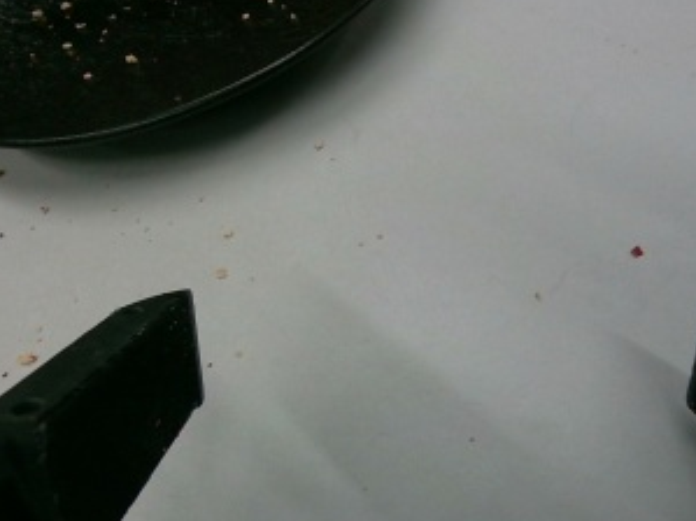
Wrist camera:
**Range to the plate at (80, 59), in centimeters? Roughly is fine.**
Approx. 20 cm

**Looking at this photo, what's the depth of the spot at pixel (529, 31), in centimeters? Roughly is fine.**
Approx. 17 cm

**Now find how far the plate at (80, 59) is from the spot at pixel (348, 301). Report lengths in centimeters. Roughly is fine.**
Approx. 15 cm

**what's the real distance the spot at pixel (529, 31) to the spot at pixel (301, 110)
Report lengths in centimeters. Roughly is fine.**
Approx. 8 cm

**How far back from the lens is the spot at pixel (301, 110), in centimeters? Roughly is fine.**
Approx. 17 cm

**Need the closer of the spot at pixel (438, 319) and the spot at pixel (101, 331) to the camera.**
The spot at pixel (101, 331)

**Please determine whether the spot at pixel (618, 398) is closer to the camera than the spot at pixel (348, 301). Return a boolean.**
True

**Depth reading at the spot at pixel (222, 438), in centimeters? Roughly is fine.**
Approx. 12 cm

